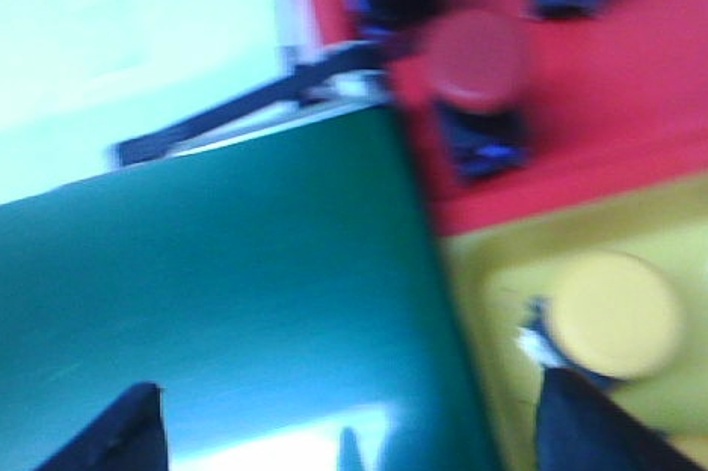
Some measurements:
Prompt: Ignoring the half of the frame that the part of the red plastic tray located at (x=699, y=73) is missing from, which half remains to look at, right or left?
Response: Right.

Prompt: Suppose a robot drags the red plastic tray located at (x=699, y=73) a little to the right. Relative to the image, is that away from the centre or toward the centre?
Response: Away from the centre.

